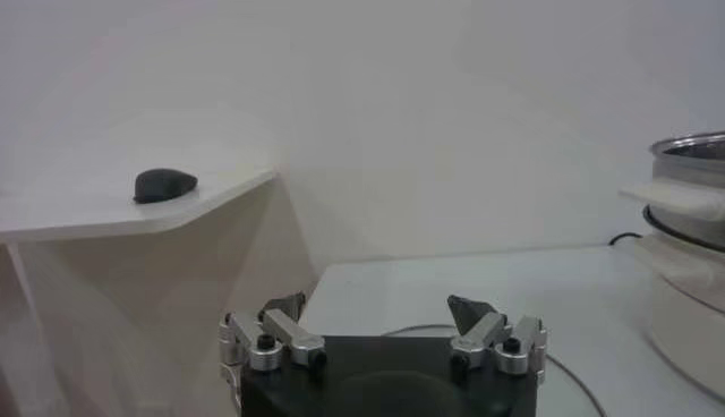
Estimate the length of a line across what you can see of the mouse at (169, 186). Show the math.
Actual size: about 7.9 cm
Edge pixels: (135, 186), (195, 186)
Size in the image = 195 - 135 = 60 px
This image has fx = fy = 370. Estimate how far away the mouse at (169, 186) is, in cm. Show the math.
Depth = focal length * actual size / size in the image = 370 * 7.9 / 60 = 48.7 cm
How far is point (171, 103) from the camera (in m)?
0.692
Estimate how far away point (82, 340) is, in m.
0.882
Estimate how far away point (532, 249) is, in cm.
71.7
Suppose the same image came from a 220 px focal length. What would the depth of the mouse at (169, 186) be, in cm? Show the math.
Depth = focal length * actual size / size in the image = 220 * 7.9 / 60 = 29.0 cm
